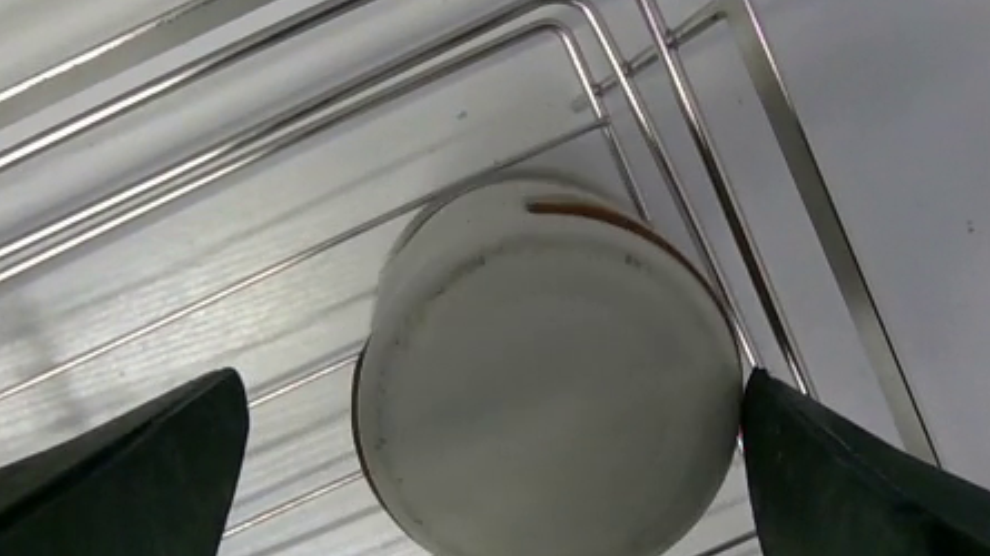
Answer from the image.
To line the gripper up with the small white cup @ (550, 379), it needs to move 0.010 meters to the right.
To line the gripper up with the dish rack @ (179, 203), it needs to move 0.091 meters to the left.
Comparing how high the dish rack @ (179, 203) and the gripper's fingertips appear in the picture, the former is higher.
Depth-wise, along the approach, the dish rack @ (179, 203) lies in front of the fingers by 0.092 meters.
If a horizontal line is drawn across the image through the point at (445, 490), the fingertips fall above it.
